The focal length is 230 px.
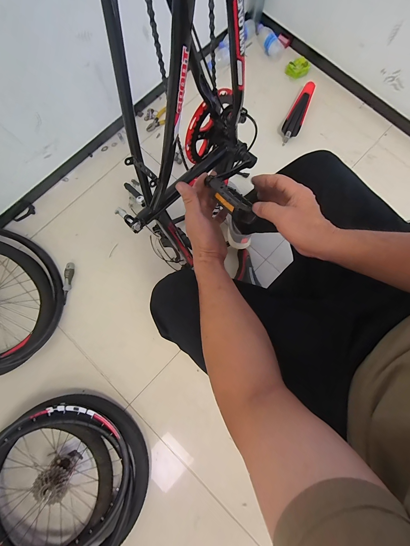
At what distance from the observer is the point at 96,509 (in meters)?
0.782

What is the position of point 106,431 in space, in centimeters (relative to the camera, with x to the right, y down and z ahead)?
(-35.6, 57.7, 81.9)

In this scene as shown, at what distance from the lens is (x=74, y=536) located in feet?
2.566

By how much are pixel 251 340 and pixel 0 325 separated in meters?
1.011

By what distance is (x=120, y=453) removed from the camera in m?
0.823

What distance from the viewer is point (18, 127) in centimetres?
76.9

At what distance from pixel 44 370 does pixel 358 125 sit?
1.776 metres

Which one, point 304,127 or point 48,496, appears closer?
point 48,496

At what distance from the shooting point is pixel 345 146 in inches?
43.36

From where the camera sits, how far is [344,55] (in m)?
1.041

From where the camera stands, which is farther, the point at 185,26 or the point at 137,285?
the point at 137,285

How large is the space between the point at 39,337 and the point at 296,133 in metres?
1.421

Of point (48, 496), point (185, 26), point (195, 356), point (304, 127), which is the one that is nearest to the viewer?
point (185, 26)

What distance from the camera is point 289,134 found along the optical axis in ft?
3.477

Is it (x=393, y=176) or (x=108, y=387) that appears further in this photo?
(x=393, y=176)

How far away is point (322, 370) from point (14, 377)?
1068mm

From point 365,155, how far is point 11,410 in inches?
74.54

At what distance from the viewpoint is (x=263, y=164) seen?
112.6 cm

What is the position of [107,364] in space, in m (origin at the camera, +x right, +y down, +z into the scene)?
(-0.385, 0.362, 0.895)

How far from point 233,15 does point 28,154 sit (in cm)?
94.7

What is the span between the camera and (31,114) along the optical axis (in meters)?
0.761

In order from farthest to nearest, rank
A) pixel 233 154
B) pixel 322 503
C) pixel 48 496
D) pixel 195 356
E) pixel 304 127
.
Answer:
pixel 304 127, pixel 48 496, pixel 233 154, pixel 195 356, pixel 322 503

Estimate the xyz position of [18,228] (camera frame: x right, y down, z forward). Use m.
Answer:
(-0.782, -0.186, 0.945)
